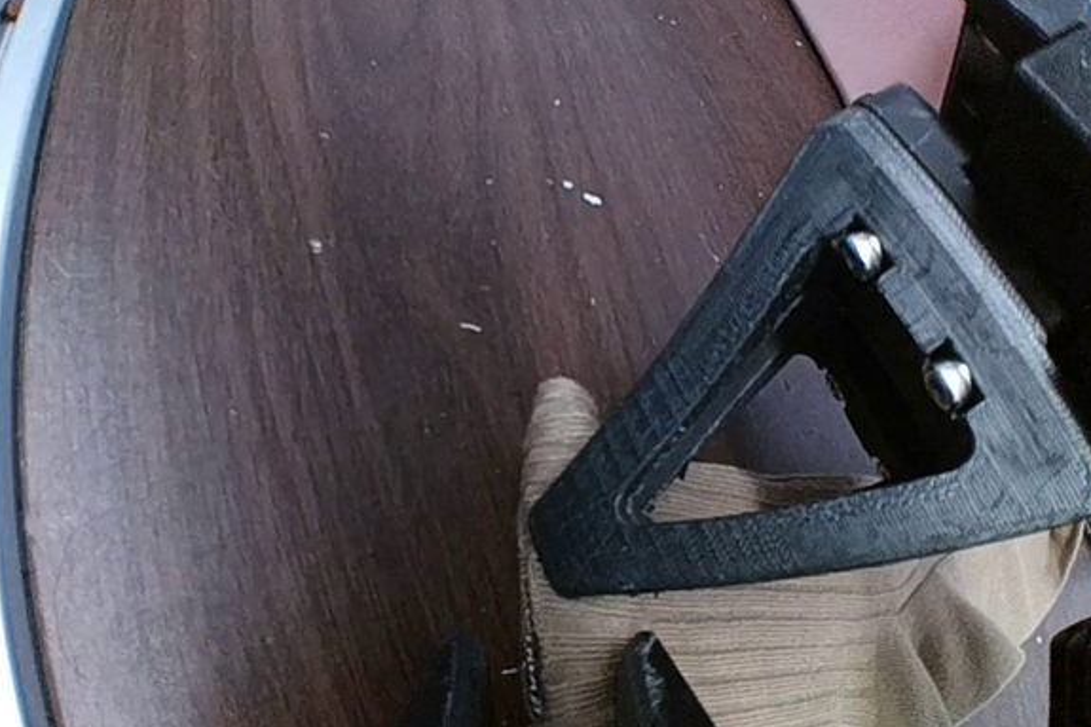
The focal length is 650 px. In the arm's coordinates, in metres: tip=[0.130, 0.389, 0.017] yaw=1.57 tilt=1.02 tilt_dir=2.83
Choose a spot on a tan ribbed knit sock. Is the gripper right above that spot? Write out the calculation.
Tan ribbed knit sock: pixel (837, 672)
Where the gripper would land: (531, 661)
Error right in the image ≈ 0.078 m
Error up in the image ≈ -0.009 m
Image right, in the arm's axes = (cos(yaw), sin(yaw)) = (cos(1.57), sin(1.57)) = (0.001, 1.000)
Image up, in the arm's axes = (-sin(yaw), cos(yaw)) = (-1.000, 0.001)
Move = error right × image right + error up × image up = 0.078 × (0.001, 1.000) + (-0.009) × (-1.000, 0.001) = (0.009, 0.078) m
Goal = tip + move = (0.130, 0.389) + (0.009, 0.078) = (0.139, 0.467) m
Distance to move = √(0.009² + 0.078²) = 0.079 m
Lined up (within 0.02 m)? 0.079 ≥ 0.02, so no
